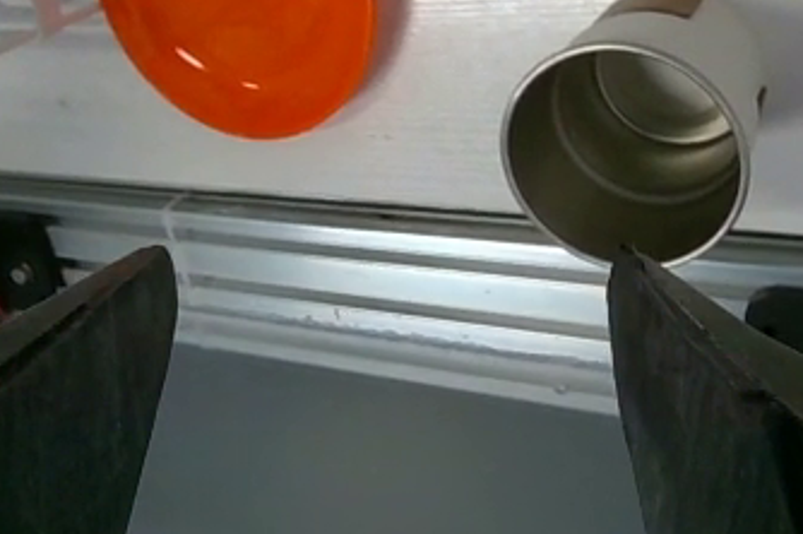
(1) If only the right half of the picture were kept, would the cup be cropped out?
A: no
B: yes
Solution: A
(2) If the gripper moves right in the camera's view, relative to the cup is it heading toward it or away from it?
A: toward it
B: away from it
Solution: A
